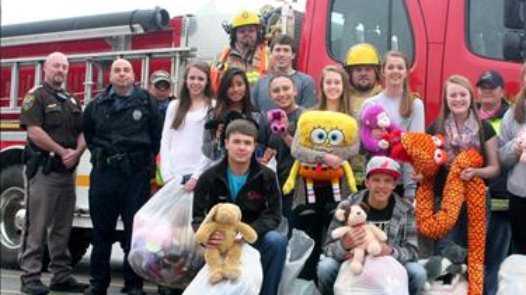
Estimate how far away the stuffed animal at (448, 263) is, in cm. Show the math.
Edge pixels: (423, 265), (466, 265)
Actual size: about 26.8 cm
Apparent size = 466 - 423 = 43 px
Focal length: about 800 px
Distance = focal length * actual size / apparent size = 800 * 26.8 / 43 = 498.6 cm
